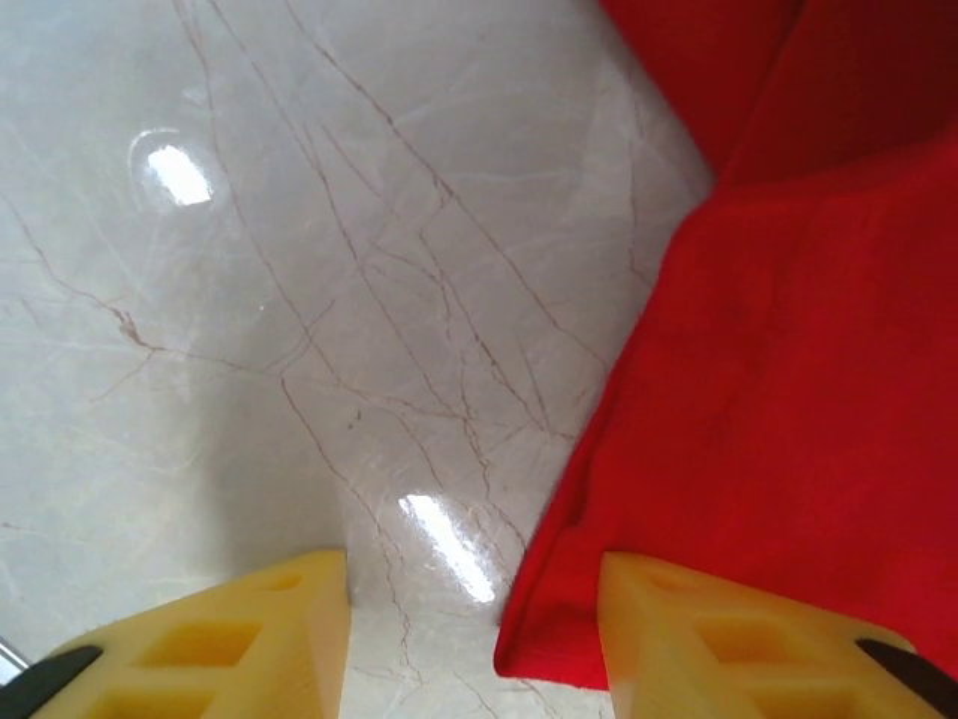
Work out how the tool tip must move in its own frame to touch the red cloth at (x=770, y=442). Measure in centimeters. Format: JSON Use signs: + is right and up and forward. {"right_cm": 4.0, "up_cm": 2.7, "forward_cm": -0.1}
